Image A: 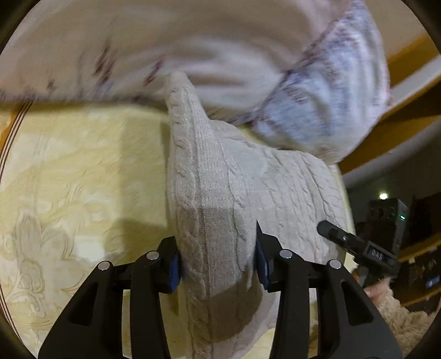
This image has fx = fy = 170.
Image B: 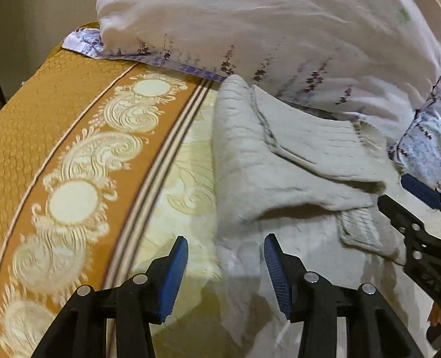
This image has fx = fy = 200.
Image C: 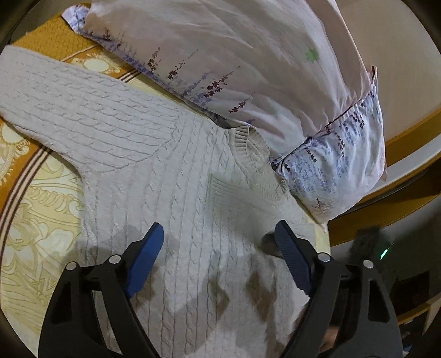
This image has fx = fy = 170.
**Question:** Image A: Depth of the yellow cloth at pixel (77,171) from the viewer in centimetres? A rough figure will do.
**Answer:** Measured from the camera, the yellow cloth at pixel (77,171) is 11 centimeters away.

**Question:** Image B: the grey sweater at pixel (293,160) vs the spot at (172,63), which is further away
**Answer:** Comparing the grey sweater at pixel (293,160) with the spot at (172,63), the object at greater depth is the spot at (172,63).

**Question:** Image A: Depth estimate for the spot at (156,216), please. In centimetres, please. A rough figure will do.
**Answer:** The spot at (156,216) appears at a camera distance of 14 centimeters.

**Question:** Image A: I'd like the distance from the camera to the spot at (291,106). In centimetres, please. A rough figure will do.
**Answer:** The spot at (291,106) sits 23 centimeters from the camera.

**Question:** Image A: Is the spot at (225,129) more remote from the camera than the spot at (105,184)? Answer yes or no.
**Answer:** yes

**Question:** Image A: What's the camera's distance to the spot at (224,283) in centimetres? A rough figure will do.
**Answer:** Seen from the camera, the spot at (224,283) lies at a depth of 8 centimeters.

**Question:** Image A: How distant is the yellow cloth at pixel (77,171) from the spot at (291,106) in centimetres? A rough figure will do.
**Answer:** In the real scene, the spot at (291,106) and the yellow cloth at pixel (77,171) are separated by 28 centimeters, point to point.

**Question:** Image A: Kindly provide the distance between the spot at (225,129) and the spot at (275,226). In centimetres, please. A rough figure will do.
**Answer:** The estimated distance from the spot at (275,226) to the spot at (225,129) is 12 centimeters.

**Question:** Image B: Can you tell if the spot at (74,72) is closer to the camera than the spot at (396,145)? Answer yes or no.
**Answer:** yes

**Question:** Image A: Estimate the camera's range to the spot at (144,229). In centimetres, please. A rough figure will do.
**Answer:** The spot at (144,229) sits 13 centimeters from the camera.

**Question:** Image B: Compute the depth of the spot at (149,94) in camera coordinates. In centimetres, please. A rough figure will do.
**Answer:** As far as I can tell, the spot at (149,94) is 19 centimeters from the camera.

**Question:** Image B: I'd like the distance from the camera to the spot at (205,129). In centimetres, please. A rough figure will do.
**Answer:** The depth at the spot at (205,129) is 18 centimeters.

